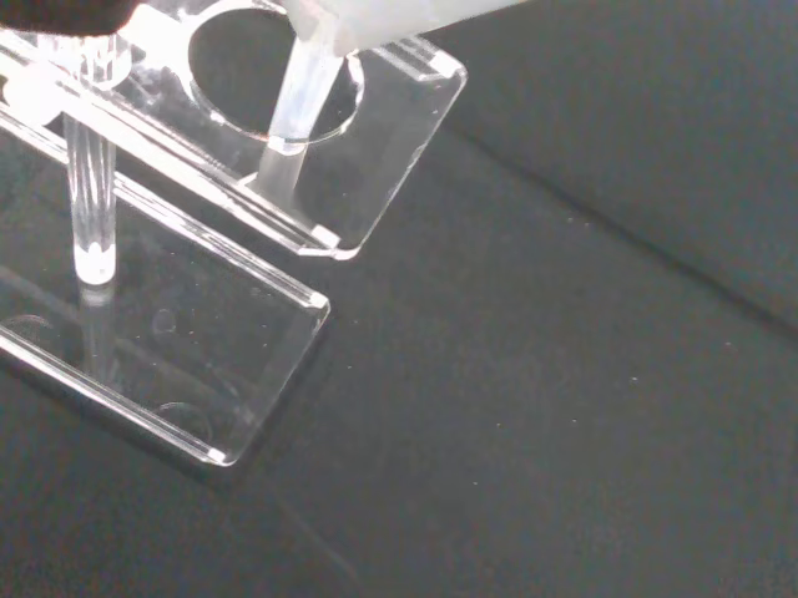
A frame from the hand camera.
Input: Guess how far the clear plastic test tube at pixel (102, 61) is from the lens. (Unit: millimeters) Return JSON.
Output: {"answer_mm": 186}
